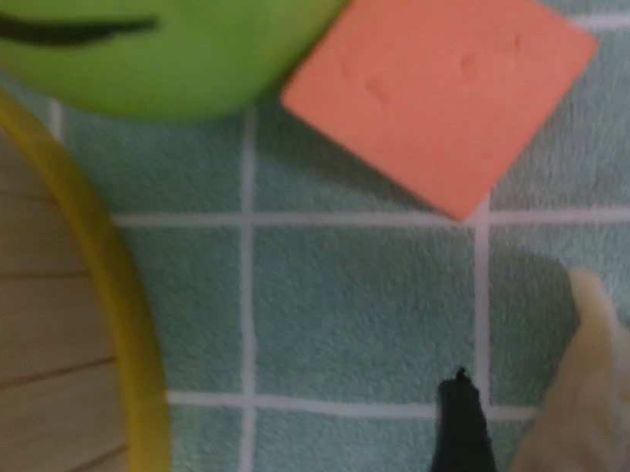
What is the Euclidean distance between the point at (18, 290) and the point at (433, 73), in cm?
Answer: About 8.2 centimeters
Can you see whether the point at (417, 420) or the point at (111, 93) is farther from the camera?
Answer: The point at (417, 420)
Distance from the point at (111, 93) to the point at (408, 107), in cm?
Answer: About 5.0 centimeters
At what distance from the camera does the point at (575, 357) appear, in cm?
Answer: About 13.3 centimeters
